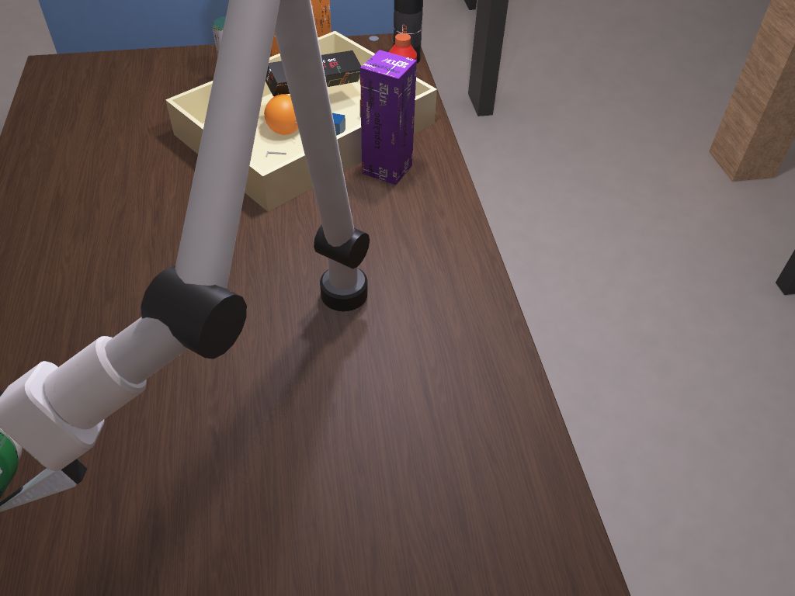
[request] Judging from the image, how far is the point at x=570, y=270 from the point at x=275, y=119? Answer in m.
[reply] Between the point at x=570, y=270 and the point at x=275, y=119, the distance is 1.28 metres.
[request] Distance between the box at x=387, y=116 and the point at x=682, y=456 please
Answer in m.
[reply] A string stretched from the box at x=387, y=116 to the point at x=682, y=456 would measure 1.23 metres.
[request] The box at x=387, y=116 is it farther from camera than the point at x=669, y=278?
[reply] no
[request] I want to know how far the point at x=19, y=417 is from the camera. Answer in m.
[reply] Measured from the camera, the point at x=19, y=417 is 0.54 metres away.
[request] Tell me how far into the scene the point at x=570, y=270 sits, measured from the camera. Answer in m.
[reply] The point at x=570, y=270 has a depth from the camera of 2.30 metres.
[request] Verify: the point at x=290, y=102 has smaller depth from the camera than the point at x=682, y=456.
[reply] yes
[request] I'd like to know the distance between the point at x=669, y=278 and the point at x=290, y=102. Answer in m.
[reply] Between the point at x=669, y=278 and the point at x=290, y=102, the distance is 1.46 metres.
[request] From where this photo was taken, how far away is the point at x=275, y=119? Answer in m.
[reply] The camera depth at the point at x=275, y=119 is 1.32 metres.
